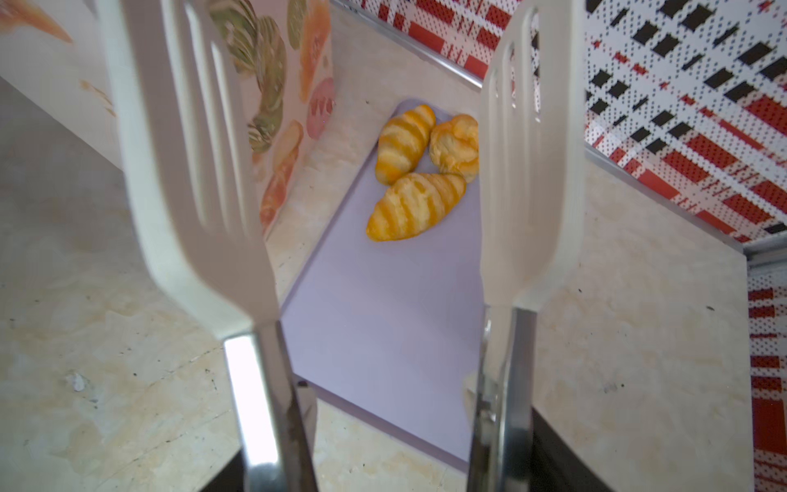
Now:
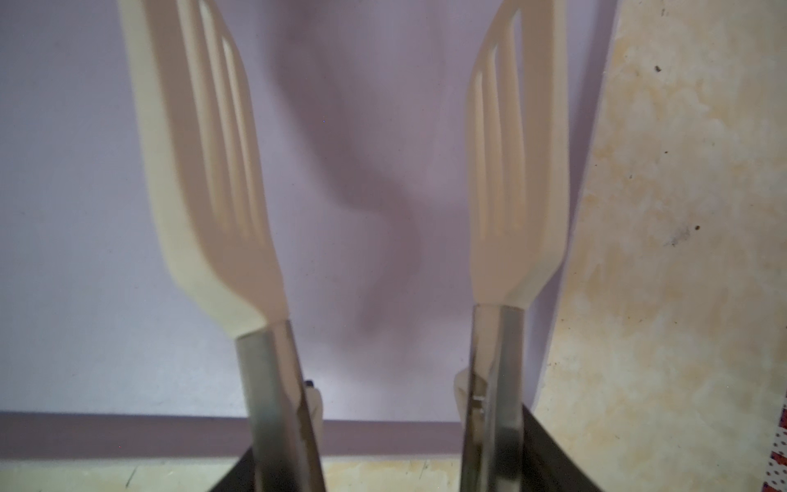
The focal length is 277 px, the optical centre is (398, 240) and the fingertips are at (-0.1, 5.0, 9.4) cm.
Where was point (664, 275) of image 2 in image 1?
[601, 412]
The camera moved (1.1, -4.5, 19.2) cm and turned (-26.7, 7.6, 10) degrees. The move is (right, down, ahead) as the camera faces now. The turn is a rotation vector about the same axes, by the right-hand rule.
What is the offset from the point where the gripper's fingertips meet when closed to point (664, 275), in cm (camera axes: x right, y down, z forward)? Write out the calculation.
Same point in image 1: (601, 412)
Lens distortion: small
Corrected for the turn = (601, 412) rotated by (26.7, -7.6, -10) degrees = (540, 233)
Disparity in x = 540 - 664 = -124 px
Pixels from centre = 540 - 398 = 142 px
Depth = (focal length * move right - pixels from centre * move ahead) / disparity = (277 * 1.1 - 142 * 19.2) / (-124) = (304.7 - 2726.4) / (-124) = -2421.7 / (-124) = 19.5 cm
Right of the camera = (x - centre x) * depth / focal length = (664 - 398) * 19.5 / 277 = 18.7 cm
Down from the camera = (y - centre y) * depth / focal length = (275 - 240) * 19.5 / 277 = 2.5 cm
From the fingertips = (right, down, depth) - fingertips = (18.7, 2.5, 19.5) - (-0.1, 5.0, 9.4) = (18.8, -2.5, 10.1) cm
Would closing now pinch that exact spot? no
